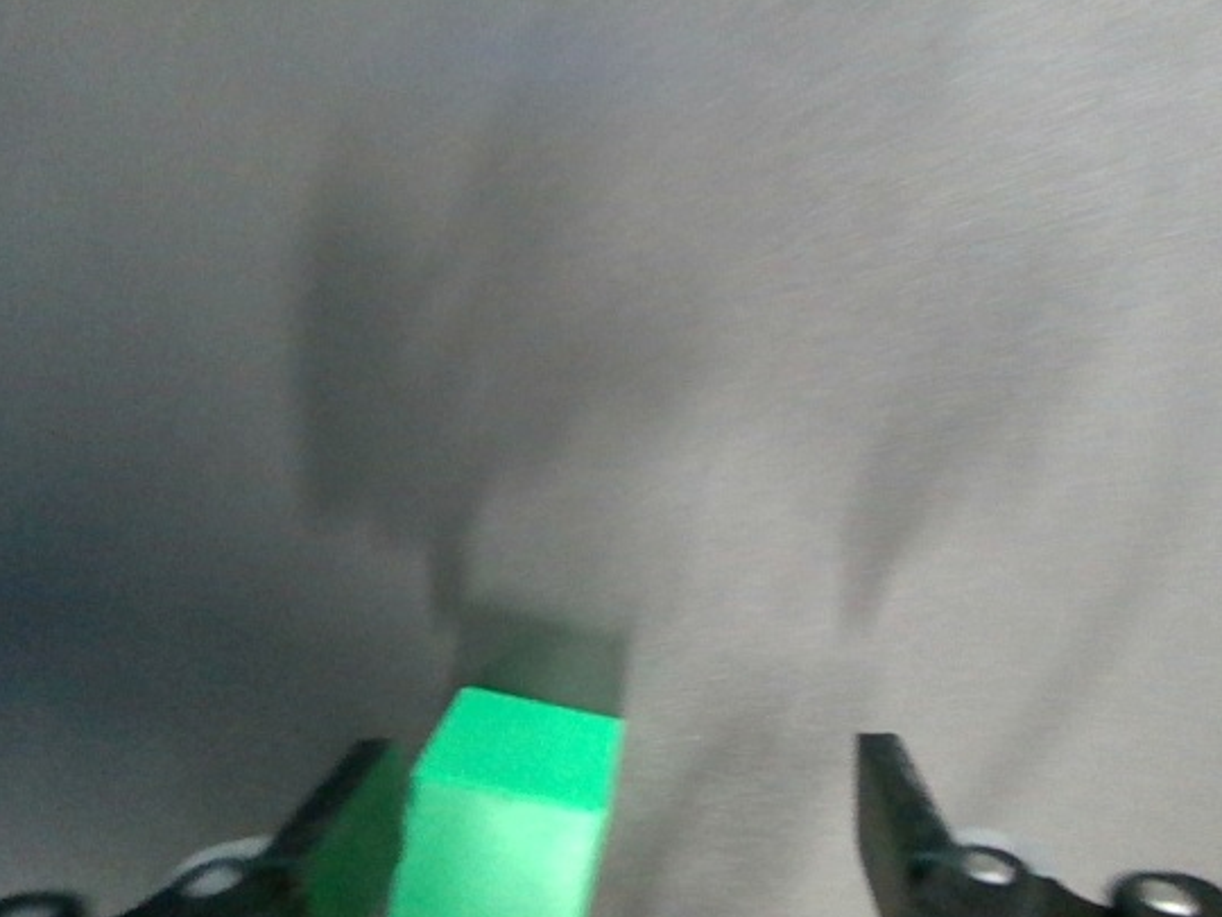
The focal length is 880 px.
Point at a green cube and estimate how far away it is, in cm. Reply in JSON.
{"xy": [510, 800], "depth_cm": 15.5}
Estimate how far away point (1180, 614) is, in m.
0.18
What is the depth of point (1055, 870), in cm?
19.1
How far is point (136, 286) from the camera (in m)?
0.18
